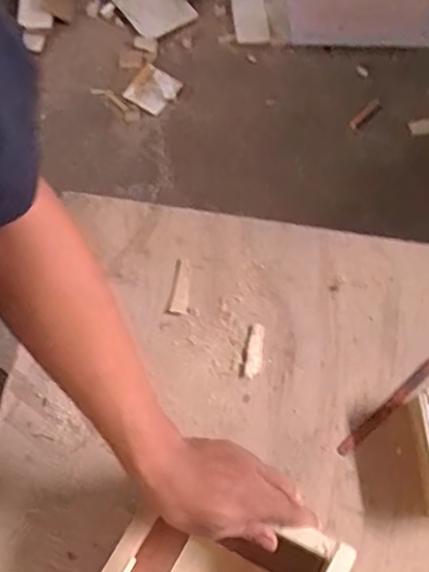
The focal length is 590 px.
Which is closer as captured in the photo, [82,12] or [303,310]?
[303,310]

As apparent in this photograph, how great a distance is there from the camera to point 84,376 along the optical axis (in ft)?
1.465

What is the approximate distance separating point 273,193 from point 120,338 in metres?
1.369

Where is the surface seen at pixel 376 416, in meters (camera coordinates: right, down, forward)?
(0.177, 0.145, 0.615)

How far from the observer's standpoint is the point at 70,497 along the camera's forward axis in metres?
0.598

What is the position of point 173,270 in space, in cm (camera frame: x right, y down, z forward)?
(-4.7, -1.4, 70.4)

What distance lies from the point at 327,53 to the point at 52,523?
164.8cm

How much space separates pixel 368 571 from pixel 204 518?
0.197 metres

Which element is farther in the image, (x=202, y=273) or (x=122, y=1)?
(x=122, y=1)

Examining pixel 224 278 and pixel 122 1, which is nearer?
pixel 224 278

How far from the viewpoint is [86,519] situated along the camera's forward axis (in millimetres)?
586

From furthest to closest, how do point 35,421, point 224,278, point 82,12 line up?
1. point 82,12
2. point 224,278
3. point 35,421

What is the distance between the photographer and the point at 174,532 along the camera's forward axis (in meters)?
0.559

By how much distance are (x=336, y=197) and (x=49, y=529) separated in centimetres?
138.8

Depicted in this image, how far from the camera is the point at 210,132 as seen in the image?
1.794 m

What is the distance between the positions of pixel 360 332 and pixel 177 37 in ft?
4.998

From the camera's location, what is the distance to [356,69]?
1.830 metres

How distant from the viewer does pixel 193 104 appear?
5.967 ft

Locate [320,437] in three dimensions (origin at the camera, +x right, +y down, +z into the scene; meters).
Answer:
(0.116, 0.166, 0.612)

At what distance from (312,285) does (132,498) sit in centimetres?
31.4

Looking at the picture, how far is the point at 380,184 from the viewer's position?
5.859 ft

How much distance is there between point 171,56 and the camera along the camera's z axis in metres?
1.912

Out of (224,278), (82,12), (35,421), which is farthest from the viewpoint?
(82,12)
